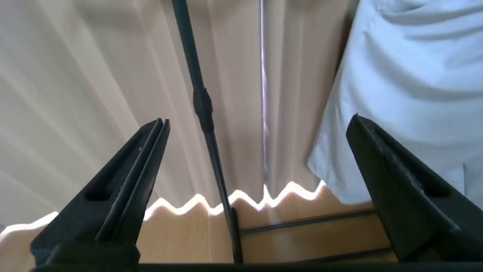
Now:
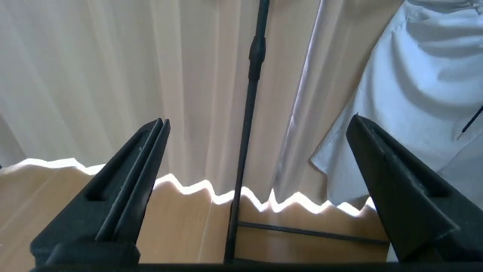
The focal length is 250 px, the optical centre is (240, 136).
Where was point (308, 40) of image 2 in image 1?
[258, 50]
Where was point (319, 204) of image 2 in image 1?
[313, 190]
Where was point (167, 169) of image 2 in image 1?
[156, 195]
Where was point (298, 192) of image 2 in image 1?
[290, 181]
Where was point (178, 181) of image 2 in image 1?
[170, 204]
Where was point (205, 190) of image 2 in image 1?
[200, 203]
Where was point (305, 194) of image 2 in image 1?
[297, 182]
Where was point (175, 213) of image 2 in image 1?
[176, 237]
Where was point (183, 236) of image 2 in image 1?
[190, 259]
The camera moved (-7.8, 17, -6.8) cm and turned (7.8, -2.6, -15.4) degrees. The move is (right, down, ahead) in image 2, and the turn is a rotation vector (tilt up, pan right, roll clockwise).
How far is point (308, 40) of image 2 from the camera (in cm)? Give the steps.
Same point in image 1: (258, 50)
Lens distortion: small
With the camera's turn undone = (258, 50) rotated by (-7.8, 2.6, 15.4) degrees = (286, 95)
Disparity in y = 95 − 40 = 55 px
Pixels from centre = 95 − 136 = -41 px
Depth = (focal length × move down − pixels from centre × move ahead) / disparity = (250 × 17 − (-41) × (-6.8)) / 55 = (4250 − 278.8) / 55 = 3971.2 / 55 = 72.2 cm
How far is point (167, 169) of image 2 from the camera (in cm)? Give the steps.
Same point in image 1: (156, 195)
Lens distortion: small
With the camera's turn undone = (156, 195) rotated by (-7.8, 2.6, 15.4) degrees = (148, 207)
Disparity in y = 207 − 169 = 38 px
Pixels from centre = 207 − 136 = 71 px
Depth = (focal length × move down − pixels from centre × move ahead) / disparity = (250 × 17 − 71 × (-6.8)) / 38 = (4250 − (-482.8)) / 38 = 4732.8 / 38 = 124.5 cm
